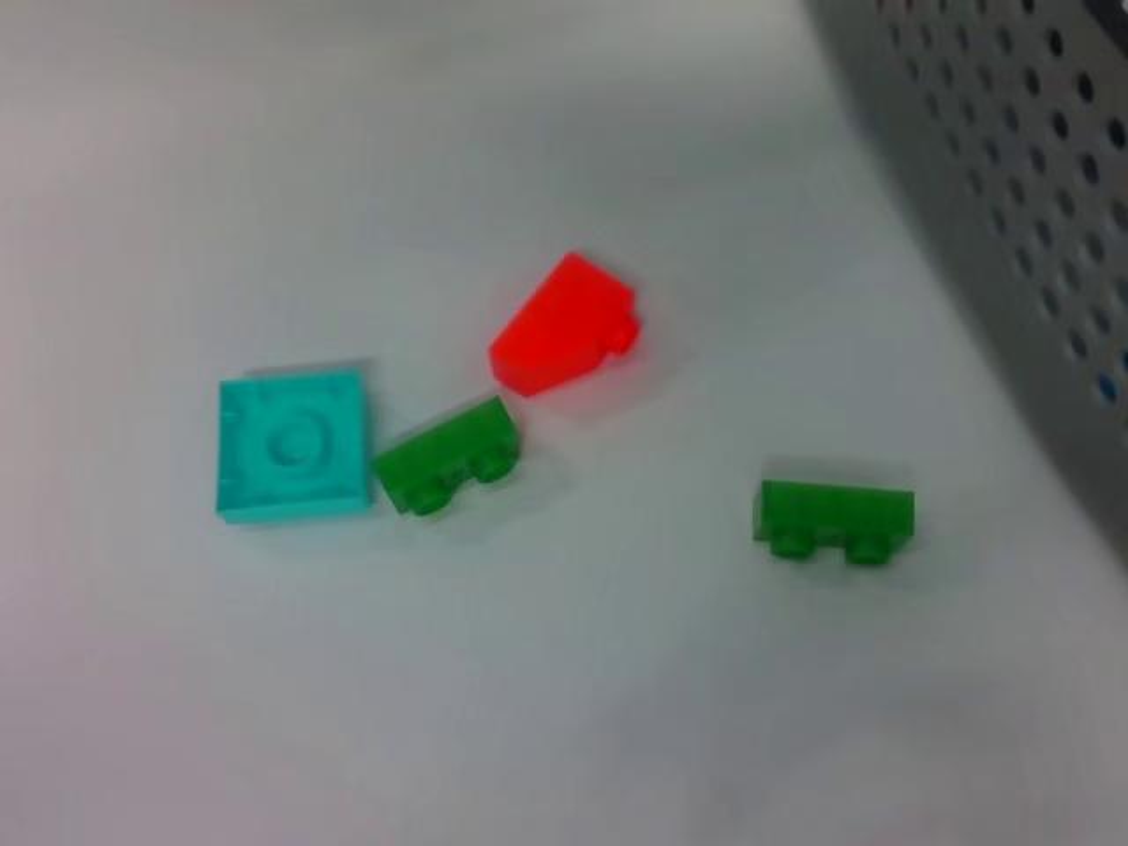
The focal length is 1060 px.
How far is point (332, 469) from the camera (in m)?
0.236
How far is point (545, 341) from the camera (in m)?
0.240
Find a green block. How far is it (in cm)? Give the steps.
Position in the image: (476, 445)
Edge pixels: (388, 493), (515, 426)
Size in the image = √((515 − 388)² + (493 − 426)²) = 144 px
True size ≈ 3.1 cm
Depth = focal length × true size / size in the image = 1060 × 3.1 / 144 = 22.8 cm
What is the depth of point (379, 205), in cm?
27.0
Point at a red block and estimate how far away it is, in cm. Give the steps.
Position in the image: (577, 318)
Edge pixels: (520, 394), (616, 279)
Size in the image = √((616 − 520)² + (394 − 279)²) = 150 px
True size ≈ 3.5 cm
Depth = focal length × true size / size in the image = 1060 × 3.5 / 150 = 24.7 cm
